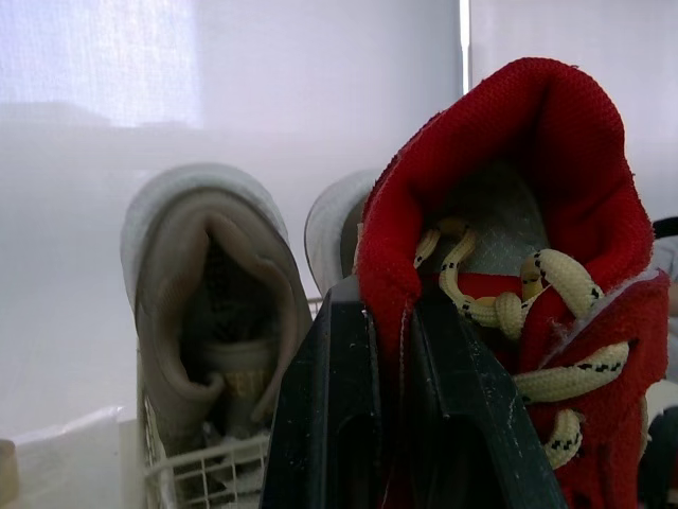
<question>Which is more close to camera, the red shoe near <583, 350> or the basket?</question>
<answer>The red shoe</answer>
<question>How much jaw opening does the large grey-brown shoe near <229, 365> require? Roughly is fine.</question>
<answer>About 0.08 metres</answer>
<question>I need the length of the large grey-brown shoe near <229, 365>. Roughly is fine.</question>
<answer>About 0.13 metres</answer>
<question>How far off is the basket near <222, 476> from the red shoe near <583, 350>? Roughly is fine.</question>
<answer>About 0.18 metres</answer>
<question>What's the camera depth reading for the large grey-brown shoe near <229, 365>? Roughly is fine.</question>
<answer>About 0.20 metres</answer>
